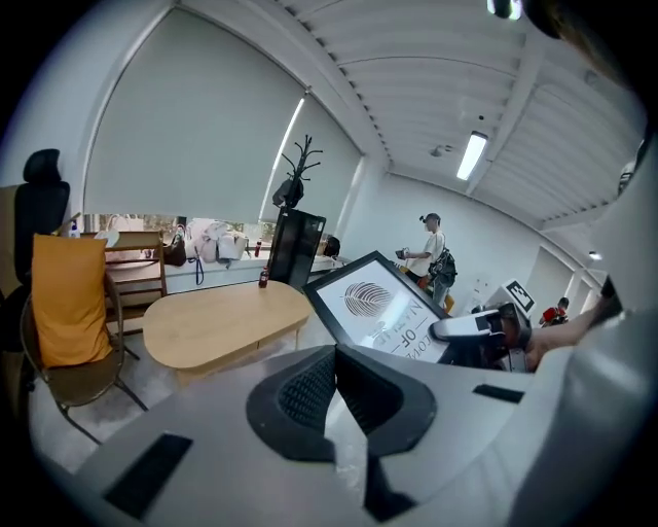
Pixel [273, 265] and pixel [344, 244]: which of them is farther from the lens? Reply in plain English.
Given pixel [273, 265] and pixel [344, 244], the farther one from the lens is pixel [344, 244].
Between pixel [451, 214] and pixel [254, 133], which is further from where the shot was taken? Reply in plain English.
Of pixel [254, 133] and pixel [451, 214], the one farther from the camera is pixel [451, 214].
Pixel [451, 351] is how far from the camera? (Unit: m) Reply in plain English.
The distance from the camera to pixel [451, 351] is 0.15 m.
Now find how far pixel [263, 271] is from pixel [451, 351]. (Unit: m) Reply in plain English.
Measured in 3D, the distance from pixel [451, 351] to pixel [263, 271] is 1.10 m.
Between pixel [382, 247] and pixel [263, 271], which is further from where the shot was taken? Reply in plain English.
Between pixel [263, 271] and pixel [382, 247], the one lying at greater depth is pixel [382, 247].
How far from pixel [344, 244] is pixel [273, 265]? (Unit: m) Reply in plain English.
As the crow flies, pixel [273, 265] to pixel [344, 244] is 1.99 m.
